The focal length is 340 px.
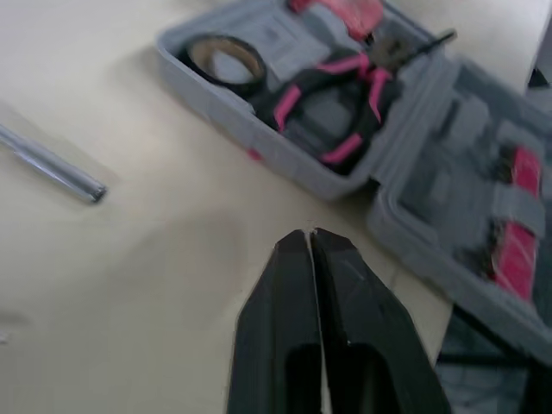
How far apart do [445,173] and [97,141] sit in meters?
0.17

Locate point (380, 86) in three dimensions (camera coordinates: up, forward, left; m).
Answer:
(0.068, 0.191, -0.057)

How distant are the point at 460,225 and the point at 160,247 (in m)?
0.14

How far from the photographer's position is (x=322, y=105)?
183mm

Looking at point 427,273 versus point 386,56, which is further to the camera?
point 386,56

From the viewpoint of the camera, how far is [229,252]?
0.443ft

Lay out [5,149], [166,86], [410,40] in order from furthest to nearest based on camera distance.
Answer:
1. [410,40]
2. [166,86]
3. [5,149]

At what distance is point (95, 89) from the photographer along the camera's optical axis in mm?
154

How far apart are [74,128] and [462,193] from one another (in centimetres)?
18.8

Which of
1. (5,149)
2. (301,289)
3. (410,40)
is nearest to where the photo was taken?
(301,289)

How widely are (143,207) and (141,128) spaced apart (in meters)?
0.04

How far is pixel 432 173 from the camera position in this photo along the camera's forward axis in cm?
17.9

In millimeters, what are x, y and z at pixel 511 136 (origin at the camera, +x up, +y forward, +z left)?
(46, 221, -152)

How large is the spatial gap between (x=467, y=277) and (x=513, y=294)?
2.1 centimetres

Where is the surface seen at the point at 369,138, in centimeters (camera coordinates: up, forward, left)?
(3.3, 16.6, -4.4)

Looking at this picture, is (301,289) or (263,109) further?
(263,109)

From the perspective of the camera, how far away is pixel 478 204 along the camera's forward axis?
17.7cm

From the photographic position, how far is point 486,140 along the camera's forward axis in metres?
0.21

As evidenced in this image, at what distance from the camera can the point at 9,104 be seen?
0.445 feet

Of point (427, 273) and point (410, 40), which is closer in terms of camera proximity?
point (427, 273)

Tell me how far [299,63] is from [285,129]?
50mm

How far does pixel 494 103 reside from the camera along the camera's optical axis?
0.23 meters

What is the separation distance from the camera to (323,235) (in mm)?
88
